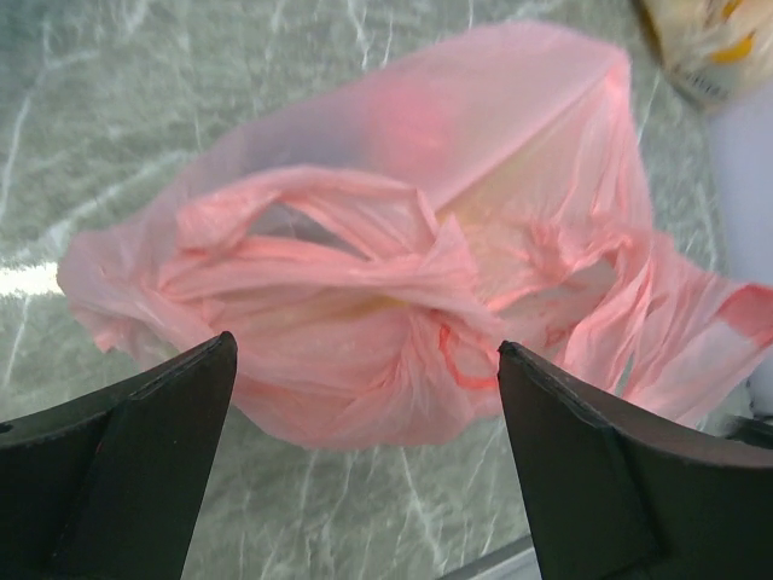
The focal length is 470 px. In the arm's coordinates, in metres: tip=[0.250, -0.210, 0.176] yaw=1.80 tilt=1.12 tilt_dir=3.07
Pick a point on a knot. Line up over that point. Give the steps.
Knot: at (453, 309)
Where the gripper would land: (315, 352)
Offset right in the image ≈ 0.040 m
Offset up in the image ≈ 0.015 m
Image right, in the arm's axes = (cos(yaw), sin(yaw)) = (cos(1.80), sin(1.80)) = (-0.227, 0.974)
Image up, in the arm's axes = (-sin(yaw), cos(yaw)) = (-0.974, -0.227)
Move = offset right * image right + offset up * image up = 0.040 * (-0.227, 0.974) + 0.015 * (-0.974, -0.227) = (-0.024, 0.036) m
Goal = tip + move = (0.250, -0.210) + (-0.024, 0.036) = (0.226, -0.174) m
Distance to move = sqrt((-0.024)^2 + 0.036^2) = 0.043 m
Lined up to begin with (within 0.02 m)? 0.043 >= 0.02, so no
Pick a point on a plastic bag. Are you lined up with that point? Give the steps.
Plastic bag: at (400, 278)
Where the gripper would land: (315, 352)
Offset right in the image ≈ 0.017 m
Offset up in the image ≈ 0.026 m
Image right, in the arm's axes = (cos(yaw), sin(yaw)) = (cos(1.80), sin(1.80)) = (-0.227, 0.974)
Image up, in the arm's axes = (-sin(yaw), cos(yaw)) = (-0.974, -0.227)
Move = offset right * image right + offset up * image up = 0.017 * (-0.227, 0.974) + 0.026 * (-0.974, -0.227) = (-0.029, 0.011) m
Goal = tip + move = (0.250, -0.210) + (-0.029, 0.011) = (0.221, -0.199) m
Distance to move = sqrt((-0.029)^2 + 0.011^2) = 0.031 m
Lined up (within 0.02 m)? 0.031 >= 0.02, so no
